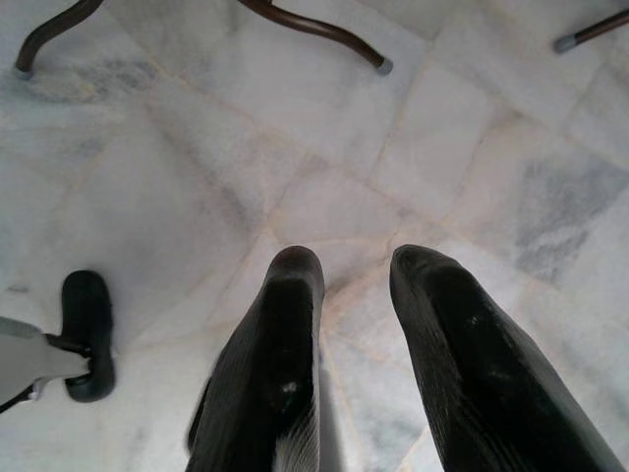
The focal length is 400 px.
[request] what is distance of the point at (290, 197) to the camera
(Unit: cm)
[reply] 67 cm.
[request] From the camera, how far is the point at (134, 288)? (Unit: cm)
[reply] 64 cm.
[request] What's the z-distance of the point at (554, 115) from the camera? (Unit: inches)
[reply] 28 in.
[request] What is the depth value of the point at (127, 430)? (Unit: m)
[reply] 0.61 m.
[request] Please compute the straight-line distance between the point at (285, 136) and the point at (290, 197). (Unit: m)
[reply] 0.11 m.
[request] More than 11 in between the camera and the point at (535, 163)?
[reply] Yes.
